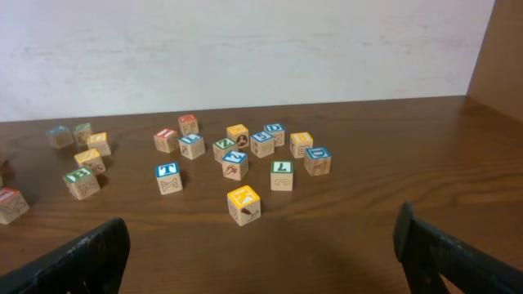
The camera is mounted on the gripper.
### Find the true width of the plain-faced block at (316, 162). Use inches.
1.5 inches.

### Give your best guess for how wide the cube at (167, 171) is. Use inches.
1.2 inches.

### Estimate depth: the plain-faced block at (316, 162). Use inches.
15.1 inches.

